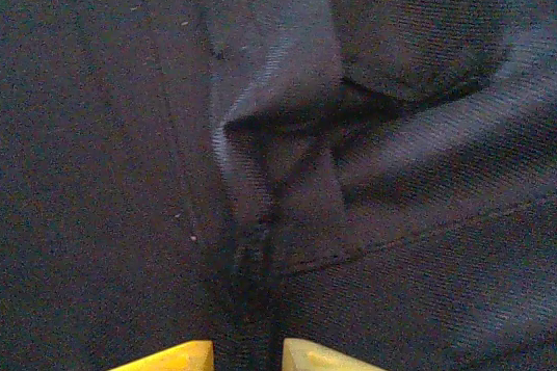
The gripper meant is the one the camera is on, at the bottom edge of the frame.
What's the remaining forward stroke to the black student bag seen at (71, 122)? 71 mm
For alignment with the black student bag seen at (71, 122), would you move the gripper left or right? Left
